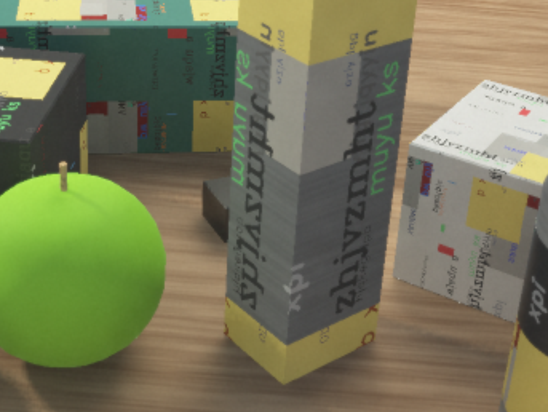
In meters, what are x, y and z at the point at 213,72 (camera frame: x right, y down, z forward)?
(-0.029, -0.065, 0.517)

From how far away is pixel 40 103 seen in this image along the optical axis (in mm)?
432

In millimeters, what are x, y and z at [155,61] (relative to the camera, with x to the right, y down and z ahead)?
(-56, -69, 510)

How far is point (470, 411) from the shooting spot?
1.262 feet

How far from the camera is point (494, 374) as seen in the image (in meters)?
0.403

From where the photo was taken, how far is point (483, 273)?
42.8 cm

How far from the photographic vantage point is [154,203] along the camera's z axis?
49.4cm

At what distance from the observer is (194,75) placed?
0.516 m

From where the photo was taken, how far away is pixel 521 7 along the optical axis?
755mm

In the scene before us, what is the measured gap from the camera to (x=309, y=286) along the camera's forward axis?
374 mm

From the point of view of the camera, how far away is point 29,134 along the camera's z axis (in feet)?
1.337

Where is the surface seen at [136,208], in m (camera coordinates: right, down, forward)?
(-0.048, 0.001, 0.380)
